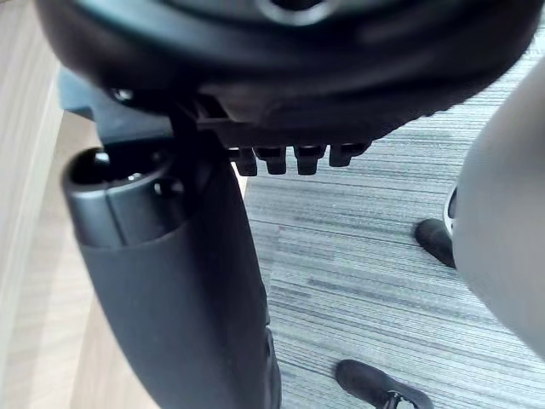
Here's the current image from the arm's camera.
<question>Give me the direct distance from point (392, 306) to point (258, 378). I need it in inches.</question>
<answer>Around 22.0 in.</answer>
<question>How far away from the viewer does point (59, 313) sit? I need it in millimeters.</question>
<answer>Roughly 618 mm.</answer>
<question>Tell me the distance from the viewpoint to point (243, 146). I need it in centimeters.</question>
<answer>Close to 8.1 cm.</answer>
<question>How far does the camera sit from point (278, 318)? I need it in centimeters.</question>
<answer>Its depth is about 62.6 cm.</answer>
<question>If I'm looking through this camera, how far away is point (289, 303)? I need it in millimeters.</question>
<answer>Looks like 624 mm.</answer>
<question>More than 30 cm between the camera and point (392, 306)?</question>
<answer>yep</answer>
